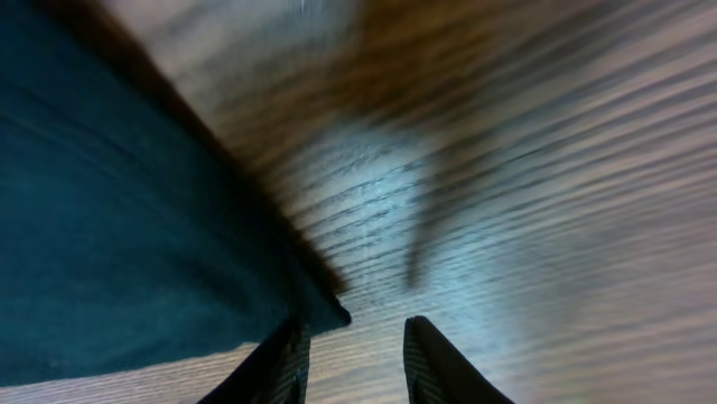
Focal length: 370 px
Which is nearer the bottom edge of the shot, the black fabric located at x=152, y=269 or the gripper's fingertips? The gripper's fingertips
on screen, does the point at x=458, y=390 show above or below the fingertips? Below
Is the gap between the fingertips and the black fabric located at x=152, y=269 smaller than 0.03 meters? No
